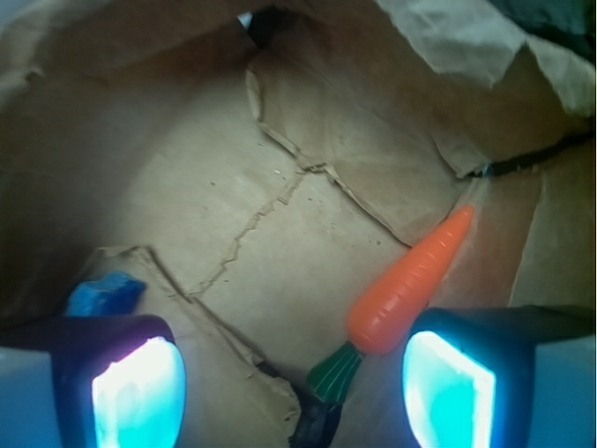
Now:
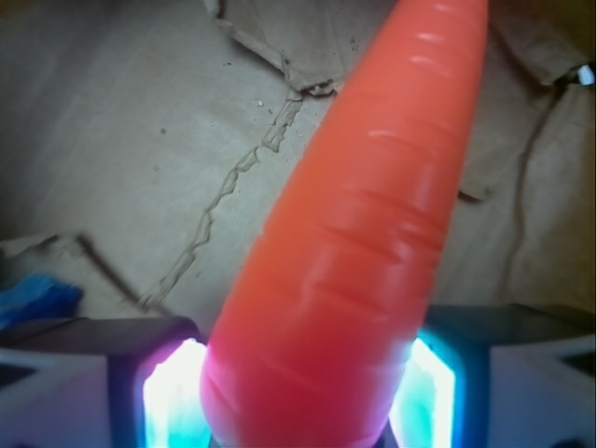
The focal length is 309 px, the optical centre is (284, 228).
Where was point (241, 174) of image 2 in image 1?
[261, 217]
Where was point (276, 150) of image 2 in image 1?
[286, 204]
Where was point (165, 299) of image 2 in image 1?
[202, 295]
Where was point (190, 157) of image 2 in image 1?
[229, 203]
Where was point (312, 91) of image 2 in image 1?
[312, 168]
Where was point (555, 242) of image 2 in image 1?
[459, 277]
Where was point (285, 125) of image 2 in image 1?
[293, 188]
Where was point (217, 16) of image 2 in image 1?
[258, 119]
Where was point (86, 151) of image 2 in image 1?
[159, 191]
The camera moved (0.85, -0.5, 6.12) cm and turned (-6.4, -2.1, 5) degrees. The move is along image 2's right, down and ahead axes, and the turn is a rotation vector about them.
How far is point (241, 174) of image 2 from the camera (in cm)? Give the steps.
In image 1: (261, 217)
Lens distortion: small
Corrected for the turn = (261, 217) rotated by (6.4, 2.1, -5) degrees = (270, 184)
Parallax in x = 270 - 241 = 29 px
Pixels from centre = 270 - 284 = -14 px
Depth = (focal length × move right - pixels from centre × move ahead) / parallax = (309 × 0.85 - (-14) × 6.12) / 29 = (262.65 - (-85.68)) / 29 = 348.33 / 29 = 12.0 cm
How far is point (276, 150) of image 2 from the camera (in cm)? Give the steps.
In image 1: (286, 204)
Lens distortion: small
Corrected for the turn = (286, 204) rotated by (6.4, 2.1, -5) degrees = (294, 168)
Parallax in x = 294 - 276 = 18 px
Pixels from centre = 294 - 284 = 10 px
Depth = (focal length × move right - pixels from centre × move ahead) / parallax = (309 × 0.85 - 10 × 6.12) / 18 = (262.65 - 61.2) / 18 = 201.45 / 18 = 11.2 cm
